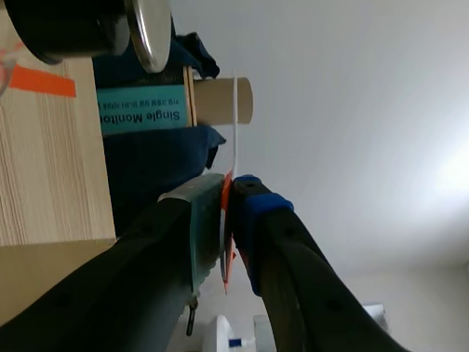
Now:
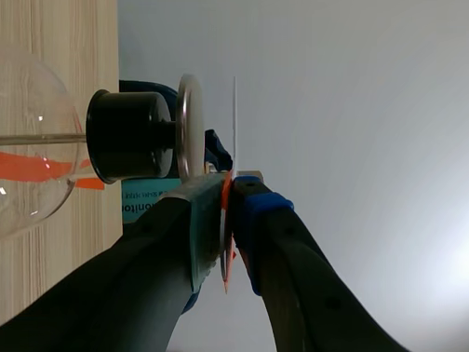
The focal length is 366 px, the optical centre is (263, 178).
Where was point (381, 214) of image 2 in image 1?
[373, 125]
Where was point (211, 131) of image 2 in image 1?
[193, 35]
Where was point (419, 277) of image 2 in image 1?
[406, 187]
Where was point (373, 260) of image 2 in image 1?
[362, 171]
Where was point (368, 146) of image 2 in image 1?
[362, 52]
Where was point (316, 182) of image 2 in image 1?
[307, 92]
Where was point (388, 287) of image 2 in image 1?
[375, 197]
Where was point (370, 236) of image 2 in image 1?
[361, 147]
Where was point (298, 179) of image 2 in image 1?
[288, 89]
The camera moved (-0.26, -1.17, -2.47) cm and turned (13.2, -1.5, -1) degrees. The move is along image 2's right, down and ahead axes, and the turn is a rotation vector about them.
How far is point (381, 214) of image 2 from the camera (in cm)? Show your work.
Same point in image 1: (373, 125)
Lens distortion: small
With the camera's turn undone = (373, 125) rotated by (-13.2, 1.5, 1) degrees = (383, 212)
Shift in x = 383 - 381 = 2 px, too small to triangulate
Depth by eye: about 126.8 cm
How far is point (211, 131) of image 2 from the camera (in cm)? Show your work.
Same point in image 1: (193, 35)
Lens distortion: small
With the camera's turn undone = (193, 35) rotated by (-13.2, 1.5, 1) degrees = (208, 125)
Shift in y = 125 - 131 = -6 px, too small to triangulate
Depth by eye: about 71.2 cm
